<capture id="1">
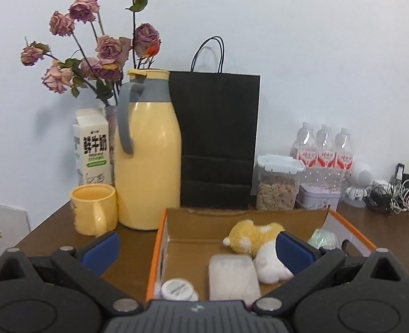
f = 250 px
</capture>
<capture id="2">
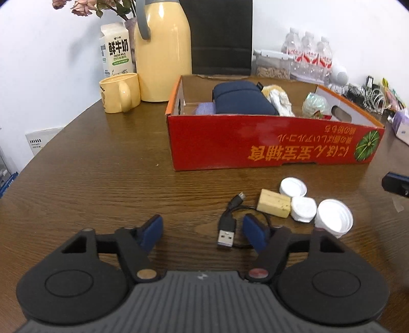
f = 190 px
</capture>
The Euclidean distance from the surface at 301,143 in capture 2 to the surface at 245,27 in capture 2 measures 0.418 m.
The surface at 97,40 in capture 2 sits 0.514 m from the camera.
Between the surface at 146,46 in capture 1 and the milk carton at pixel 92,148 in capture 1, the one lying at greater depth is the milk carton at pixel 92,148 in capture 1.
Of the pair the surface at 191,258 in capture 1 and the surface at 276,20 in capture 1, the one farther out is the surface at 276,20 in capture 1.
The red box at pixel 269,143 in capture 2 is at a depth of 0.201 m.
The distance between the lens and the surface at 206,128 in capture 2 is 0.186 m.
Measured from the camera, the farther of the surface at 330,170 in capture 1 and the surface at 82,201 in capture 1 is the surface at 330,170 in capture 1.
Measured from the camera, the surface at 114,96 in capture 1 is 0.546 m away.
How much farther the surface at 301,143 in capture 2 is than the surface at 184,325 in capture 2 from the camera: 0.164 m.
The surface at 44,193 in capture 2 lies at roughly 0.193 m from the camera.
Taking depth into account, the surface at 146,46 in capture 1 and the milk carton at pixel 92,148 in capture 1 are 0.258 m apart.
